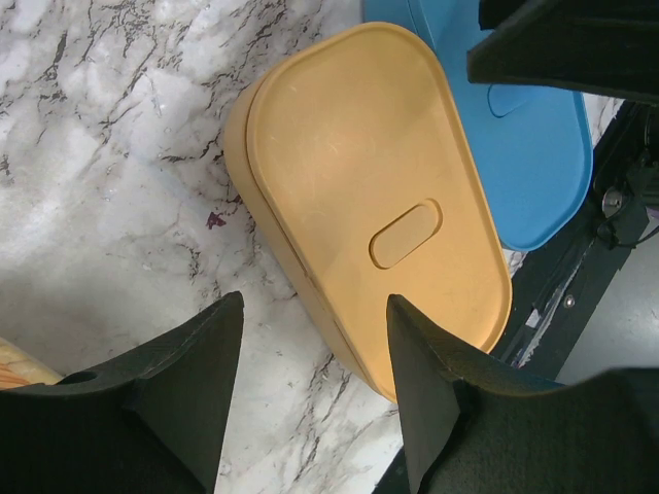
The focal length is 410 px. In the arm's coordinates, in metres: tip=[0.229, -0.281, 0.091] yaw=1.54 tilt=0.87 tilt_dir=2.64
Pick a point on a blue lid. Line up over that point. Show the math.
Blue lid: at (527, 133)
Going straight down, the gripper lands at: (251, 271)
Gap right in the picture: about 0.151 m
Gap up in the picture: about 0.077 m
Picture right, in the arm's axes = (cos(yaw), sin(yaw)) = (cos(1.54), sin(1.54)) = (0.031, 1.000)
Picture up, in the arm's axes = (-sin(yaw), cos(yaw)) = (-1.000, 0.031)
Move = gap right * picture right + gap up * picture up = 0.151 * (0.031, 1.000) + 0.077 * (-1.000, 0.031) = (-0.072, 0.153) m
New position = tip + move = (0.229, -0.281) + (-0.072, 0.153) = (0.157, -0.128) m
Distance to move = sqrt((-0.072)^2 + 0.153^2) = 0.169 m
Lined up to begin with (within 0.02 m)? 0.169 >= 0.02, so no
